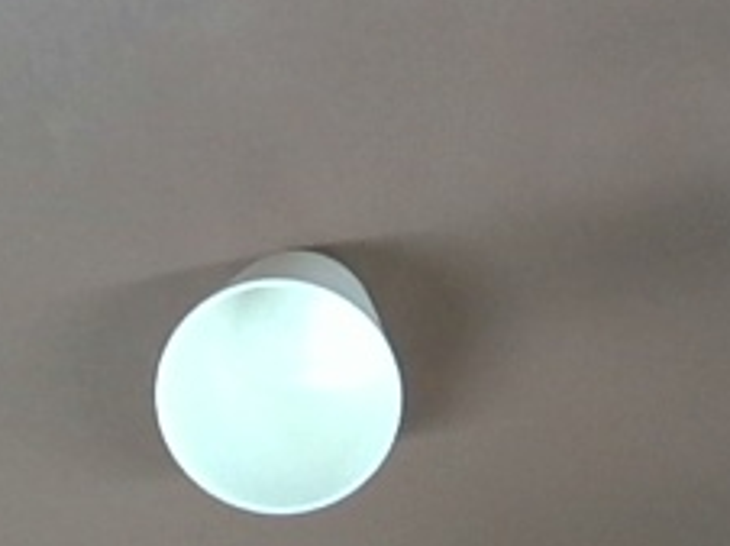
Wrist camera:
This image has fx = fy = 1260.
1. I'd like the distance from the camera to the cup. Answer in inches.
roughly 15.6 in
2. For a two-finger grasp, how wide is the cup, in inches?
roughly 3.0 in
